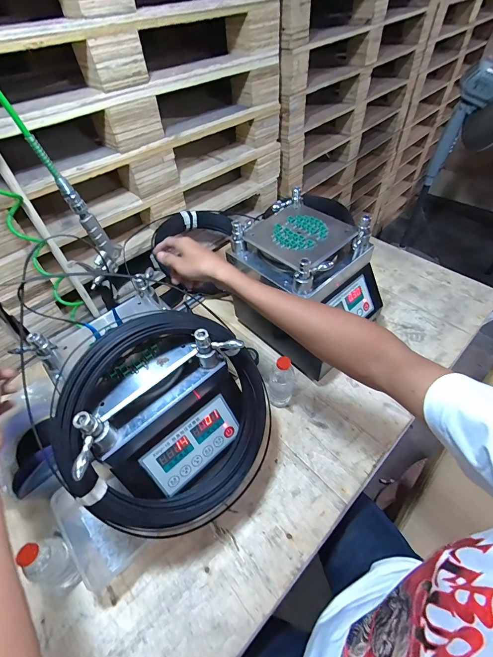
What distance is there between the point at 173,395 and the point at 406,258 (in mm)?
849

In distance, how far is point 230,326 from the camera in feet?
2.684

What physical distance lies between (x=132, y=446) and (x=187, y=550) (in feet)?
0.749

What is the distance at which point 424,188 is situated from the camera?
1.659 meters

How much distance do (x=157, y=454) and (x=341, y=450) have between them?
13.99 inches

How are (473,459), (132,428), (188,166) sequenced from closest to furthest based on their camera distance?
(473,459) → (132,428) → (188,166)

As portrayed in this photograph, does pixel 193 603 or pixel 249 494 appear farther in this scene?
pixel 249 494

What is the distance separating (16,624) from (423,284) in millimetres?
1002

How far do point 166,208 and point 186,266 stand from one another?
21.99 inches

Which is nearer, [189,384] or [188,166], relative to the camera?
[189,384]

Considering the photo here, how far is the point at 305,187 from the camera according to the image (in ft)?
4.409

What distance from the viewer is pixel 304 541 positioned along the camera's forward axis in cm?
50.9

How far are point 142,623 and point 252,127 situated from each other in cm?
125.0

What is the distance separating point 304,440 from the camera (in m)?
0.612

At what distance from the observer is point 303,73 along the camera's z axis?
980mm

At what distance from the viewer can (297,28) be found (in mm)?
891

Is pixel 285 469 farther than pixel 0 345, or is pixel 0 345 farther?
pixel 0 345

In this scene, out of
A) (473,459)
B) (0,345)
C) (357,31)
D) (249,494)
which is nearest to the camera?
(473,459)

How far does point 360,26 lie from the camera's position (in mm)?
1086

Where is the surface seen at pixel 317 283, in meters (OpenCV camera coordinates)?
(0.131, -0.084, 0.557)

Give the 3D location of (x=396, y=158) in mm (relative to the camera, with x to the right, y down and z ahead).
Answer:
(898, -1014, 1797)

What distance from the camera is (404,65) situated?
1382 millimetres

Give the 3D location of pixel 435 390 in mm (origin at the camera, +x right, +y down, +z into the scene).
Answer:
(179, 59, 286)
